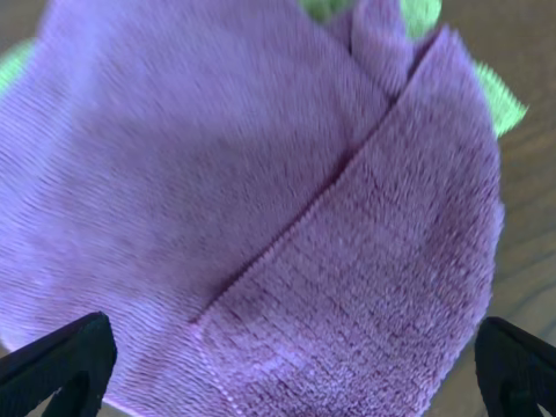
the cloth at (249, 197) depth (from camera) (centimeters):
15.6
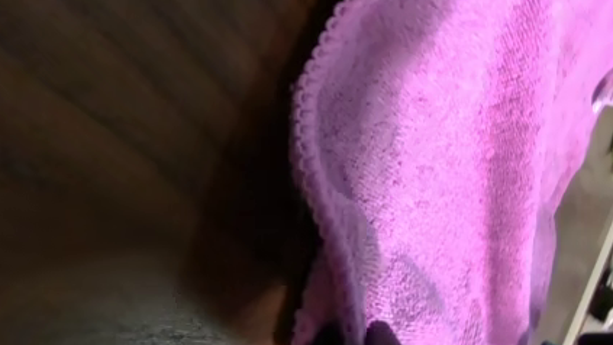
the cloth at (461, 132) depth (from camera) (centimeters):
14.9
